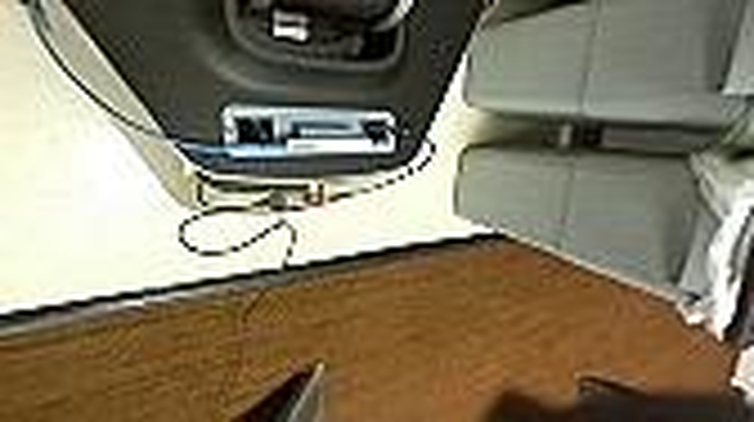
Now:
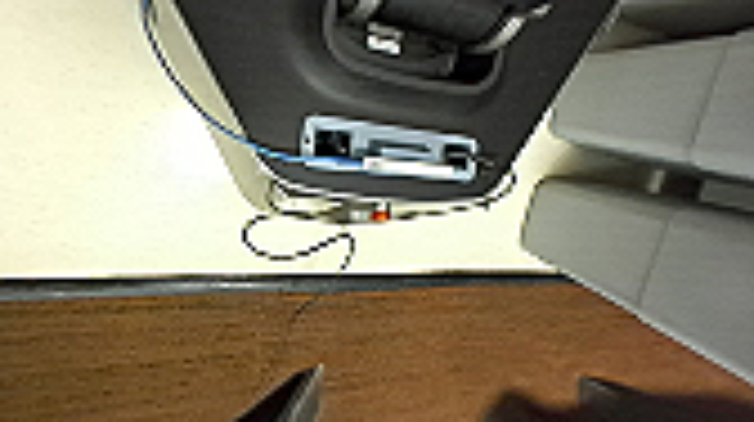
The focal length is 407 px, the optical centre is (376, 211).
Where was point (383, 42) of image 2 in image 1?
[287, 28]
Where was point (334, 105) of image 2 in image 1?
[250, 94]
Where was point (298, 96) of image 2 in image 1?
[212, 88]
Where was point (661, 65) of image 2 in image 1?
[549, 30]
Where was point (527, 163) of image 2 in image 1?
[446, 133]
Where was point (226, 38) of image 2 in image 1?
[128, 37]
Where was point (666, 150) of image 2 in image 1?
[562, 105]
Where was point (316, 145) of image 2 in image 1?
[239, 136]
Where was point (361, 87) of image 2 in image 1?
[274, 73]
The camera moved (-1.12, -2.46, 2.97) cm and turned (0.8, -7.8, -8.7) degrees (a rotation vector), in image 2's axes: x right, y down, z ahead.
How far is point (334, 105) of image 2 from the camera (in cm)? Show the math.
In image 1: (250, 94)
Lens distortion: small
Corrected for the turn = (250, 94) rotated by (-0.8, 7.8, 8.7) degrees = (327, 90)
Parallax in y = 90 - 105 = -15 px
Pixels from centre = 90 - 211 = -121 px
Depth = (focal length * move down - pixels from centre * move ahead) / parallax = (407 * (-2.46) - (-121) * 2.97) / (-15) = (-1001.22 - (-359.37)) / (-15) = -641.85 / (-15) = 42.8 cm
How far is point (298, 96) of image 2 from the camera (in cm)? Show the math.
In image 1: (212, 88)
Lens distortion: small
Corrected for the turn = (212, 88) rotated by (-0.8, 7.8, 8.7) degrees = (293, 81)
Parallax in y = 81 - 96 = -15 px
Pixels from centre = 81 - 211 = -130 px
Depth = (focal length * move down - pixels from centre * move ahead) / parallax = (407 * (-2.46) - (-130) * 2.97) / (-15) = (-1001.22 - (-386.1)) / (-15) = -615.12 / (-15) = 41.0 cm
